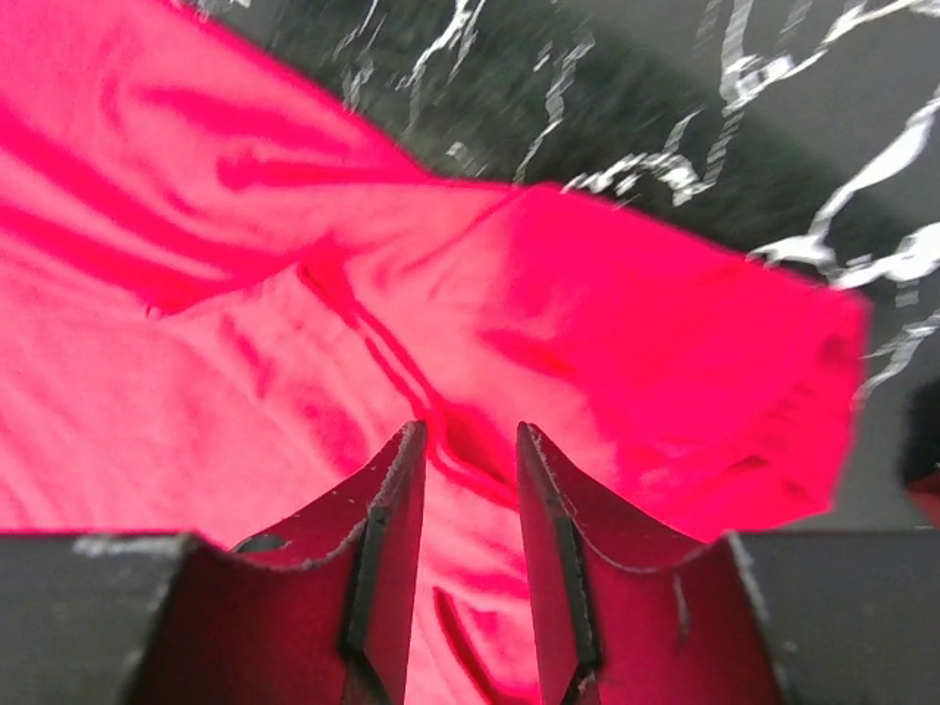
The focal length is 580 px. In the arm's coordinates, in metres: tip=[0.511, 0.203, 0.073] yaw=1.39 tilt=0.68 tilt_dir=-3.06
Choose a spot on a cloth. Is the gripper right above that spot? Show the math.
Cloth: pixel (243, 290)
Going straight down, the gripper lands at: (500, 385)
Error right in the image ~ -0.090 m
Error up in the image ~ 0.031 m
Image right, in the arm's axes = (cos(yaw), sin(yaw)) = (cos(1.39), sin(1.39)) = (0.180, 0.984)
Image up, in the arm's axes = (-sin(yaw), cos(yaw)) = (-0.984, 0.180)
Move = error right * image right + error up * image up = -0.090 * (0.180, 0.984) + 0.031 * (-0.984, 0.180) = (-0.047, -0.083) m
Goal = tip + move = (0.511, 0.203) + (-0.047, -0.083) = (0.464, 0.120) m
Distance to move = sqrt((-0.047)**2 + (-0.083)**2) = 0.095 m
Lined up (within 0.02 m)? 0.095 >= 0.02, so no
